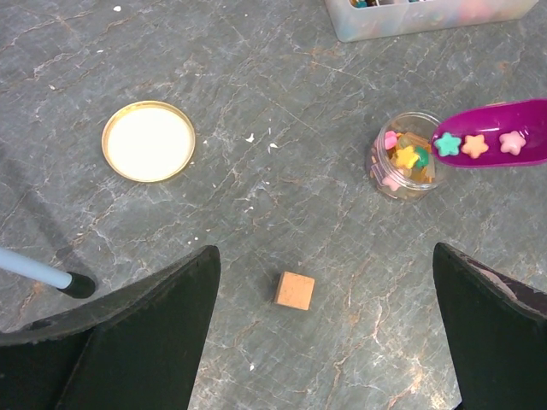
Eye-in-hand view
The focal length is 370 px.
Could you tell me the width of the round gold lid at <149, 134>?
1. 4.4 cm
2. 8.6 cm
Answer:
2
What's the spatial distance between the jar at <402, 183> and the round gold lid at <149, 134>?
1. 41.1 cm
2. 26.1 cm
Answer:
2
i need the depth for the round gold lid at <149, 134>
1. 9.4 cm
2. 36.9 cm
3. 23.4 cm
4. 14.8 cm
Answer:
2
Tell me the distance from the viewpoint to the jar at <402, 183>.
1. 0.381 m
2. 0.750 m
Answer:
1
